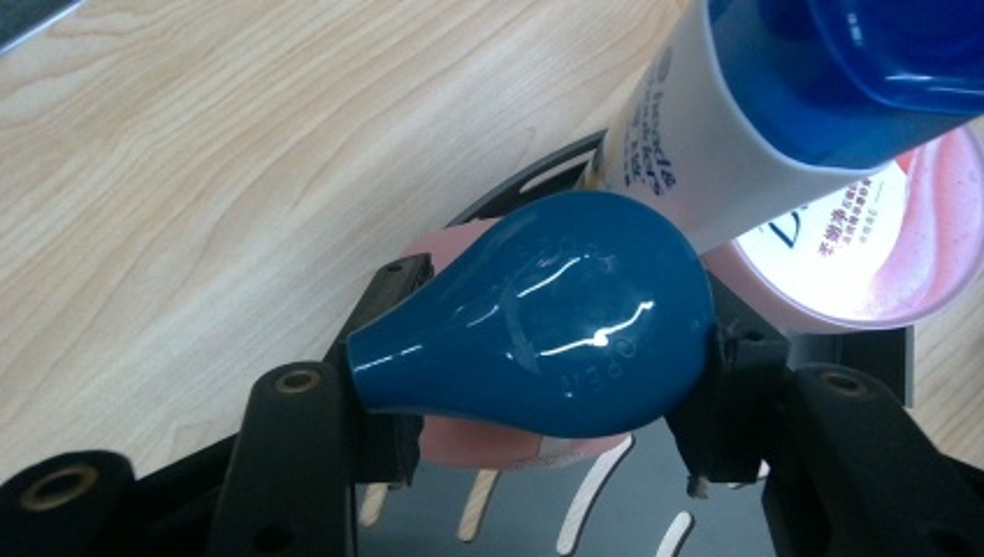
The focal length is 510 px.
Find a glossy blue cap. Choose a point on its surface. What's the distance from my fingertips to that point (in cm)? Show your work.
Where the fingertips would meet: pixel (534, 312), depth ~ 11.4 cm
Glossy blue cap: pixel (548, 342), depth ~ 7.1 cm
Ahead = object depth - fingertip depth = 7.1 - 11.4 = -4.3 cm
Right of the fingertips ~ -0.2 cm
Down from the fingertips ~ 0.1 cm
Distance = sqrt(ahead**2 + right**2 + down**2) = sqrt((-4.3)**2 + (-0.2)**2 + 0.1**2) = 4.3 cm
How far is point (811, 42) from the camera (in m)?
0.07
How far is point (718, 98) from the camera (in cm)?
8.5
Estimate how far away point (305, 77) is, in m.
0.24
